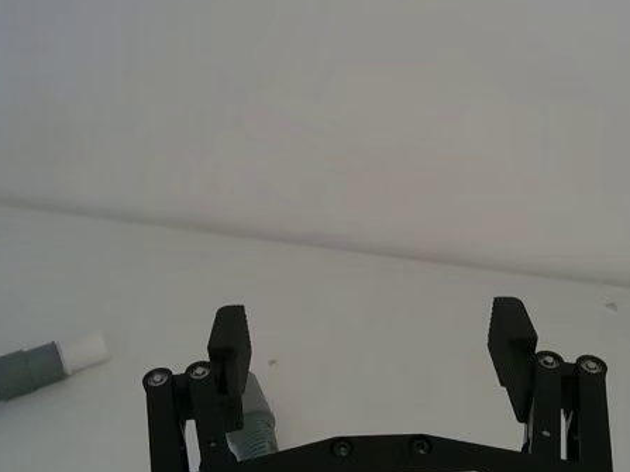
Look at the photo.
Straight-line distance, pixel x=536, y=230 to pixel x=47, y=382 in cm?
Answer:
37.2 centimetres.
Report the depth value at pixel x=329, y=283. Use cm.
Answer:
43.9 centimetres.
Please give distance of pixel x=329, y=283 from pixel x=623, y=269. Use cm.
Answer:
24.5 centimetres.
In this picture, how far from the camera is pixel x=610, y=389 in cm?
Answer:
34.7 centimetres.
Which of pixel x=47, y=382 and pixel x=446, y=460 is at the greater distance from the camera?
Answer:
Pixel x=47, y=382.
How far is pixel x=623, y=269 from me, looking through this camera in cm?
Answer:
44.3 centimetres.
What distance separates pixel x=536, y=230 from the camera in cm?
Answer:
44.3 centimetres.
